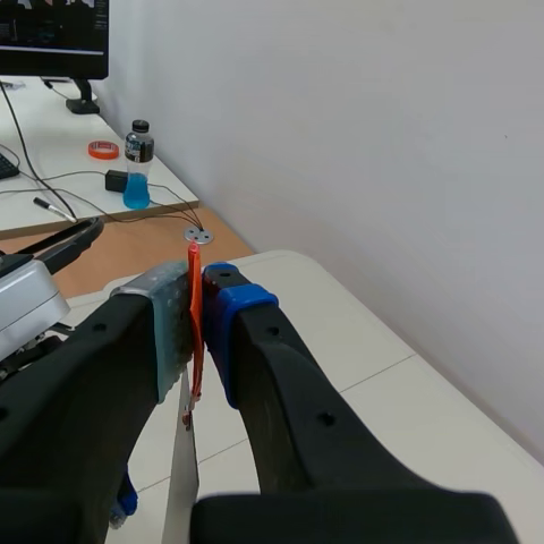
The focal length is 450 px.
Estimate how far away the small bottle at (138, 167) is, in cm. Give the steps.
Physical size ≈ 22.4 cm
Edge pixels: (138, 209), (140, 120)
Apparent size = √((140 - 138)² + (209 - 120)²) = 89 px
Distance = focal length × physical size / apparent size = 450 × 22.4 / 89 = 113.3 cm
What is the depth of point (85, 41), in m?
1.277
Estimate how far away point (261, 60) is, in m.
0.918
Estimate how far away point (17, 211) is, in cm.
103.5
